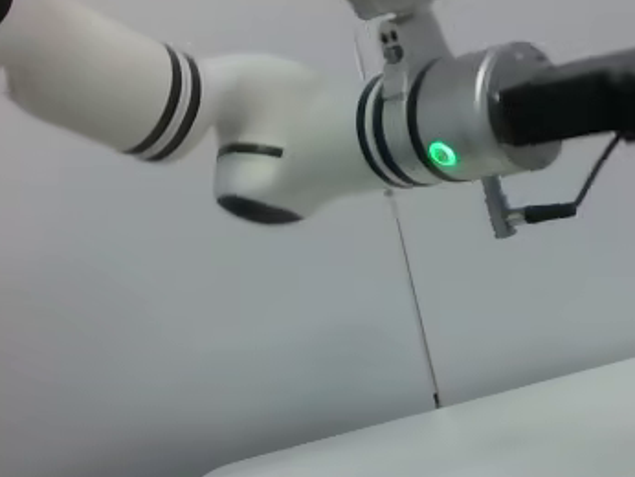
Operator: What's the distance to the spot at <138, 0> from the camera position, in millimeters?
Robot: 823mm
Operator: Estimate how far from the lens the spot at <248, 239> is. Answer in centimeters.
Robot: 84.3cm
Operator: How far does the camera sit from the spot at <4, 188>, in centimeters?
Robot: 82.9cm
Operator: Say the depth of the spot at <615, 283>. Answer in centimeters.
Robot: 85.9cm
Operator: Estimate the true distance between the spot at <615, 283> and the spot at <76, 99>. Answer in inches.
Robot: 19.1in
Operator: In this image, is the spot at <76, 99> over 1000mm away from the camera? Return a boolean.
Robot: False
